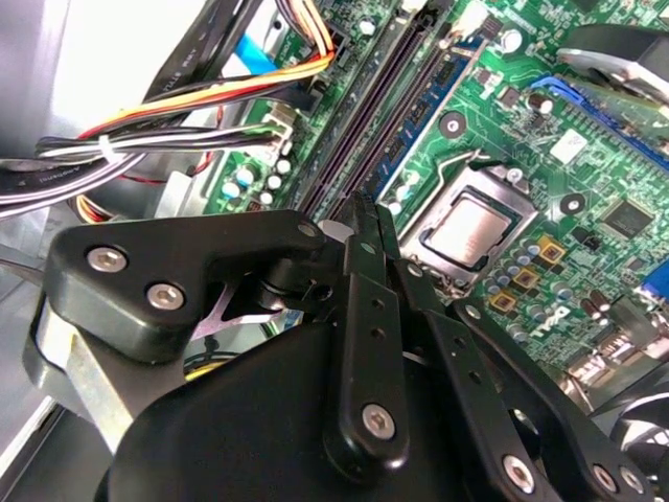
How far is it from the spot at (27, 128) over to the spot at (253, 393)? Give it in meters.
0.211 m
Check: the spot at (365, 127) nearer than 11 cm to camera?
nope
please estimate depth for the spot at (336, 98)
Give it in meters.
0.176 m
